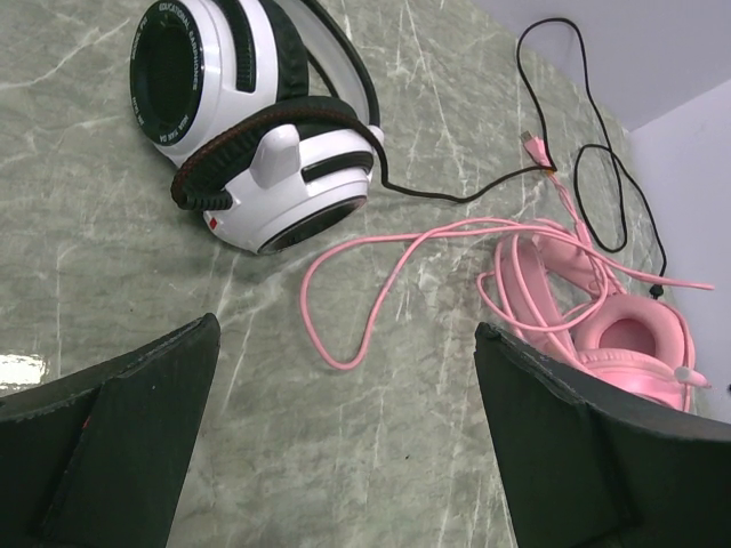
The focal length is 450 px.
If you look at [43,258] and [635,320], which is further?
[635,320]

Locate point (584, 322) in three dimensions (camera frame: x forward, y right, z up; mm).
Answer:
(417, 207, -43)

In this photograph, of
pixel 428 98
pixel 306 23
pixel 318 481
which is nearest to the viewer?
pixel 318 481

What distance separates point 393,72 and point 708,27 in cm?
57.3

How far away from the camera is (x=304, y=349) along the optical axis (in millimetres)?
277

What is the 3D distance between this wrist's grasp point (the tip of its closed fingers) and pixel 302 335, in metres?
0.14

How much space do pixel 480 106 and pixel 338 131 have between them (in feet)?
1.19

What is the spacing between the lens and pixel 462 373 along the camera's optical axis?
35.7 centimetres

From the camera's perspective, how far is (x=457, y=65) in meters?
0.51

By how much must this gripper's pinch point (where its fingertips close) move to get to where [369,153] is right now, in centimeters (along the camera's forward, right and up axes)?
(8.1, 0.9, 8.1)

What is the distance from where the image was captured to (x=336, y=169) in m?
0.21

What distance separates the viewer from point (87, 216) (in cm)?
22.5

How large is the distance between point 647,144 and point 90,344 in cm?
99.0

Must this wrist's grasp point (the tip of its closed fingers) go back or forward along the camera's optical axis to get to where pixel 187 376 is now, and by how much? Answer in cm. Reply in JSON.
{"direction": "back", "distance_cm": 2.6}

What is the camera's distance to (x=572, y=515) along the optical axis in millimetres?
79

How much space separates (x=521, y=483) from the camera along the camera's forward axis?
0.347ft

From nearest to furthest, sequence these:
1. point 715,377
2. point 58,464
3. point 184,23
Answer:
point 58,464, point 184,23, point 715,377

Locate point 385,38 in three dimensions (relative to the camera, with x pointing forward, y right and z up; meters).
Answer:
(0.439, 0.021, 0.236)

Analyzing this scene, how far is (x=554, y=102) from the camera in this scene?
0.66 metres

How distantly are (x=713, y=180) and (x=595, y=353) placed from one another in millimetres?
609

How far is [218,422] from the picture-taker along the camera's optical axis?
23.3 cm

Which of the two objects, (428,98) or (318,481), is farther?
(428,98)

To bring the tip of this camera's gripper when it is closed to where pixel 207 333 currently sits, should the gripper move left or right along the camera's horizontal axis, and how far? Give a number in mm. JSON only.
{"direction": "left", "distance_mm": 42}

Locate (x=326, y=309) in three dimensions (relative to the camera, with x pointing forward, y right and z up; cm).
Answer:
(29.7, -2.5, -2.2)

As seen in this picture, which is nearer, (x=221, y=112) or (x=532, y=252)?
(x=221, y=112)

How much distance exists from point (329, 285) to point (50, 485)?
0.24 meters

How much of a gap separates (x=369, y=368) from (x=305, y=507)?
0.09 metres
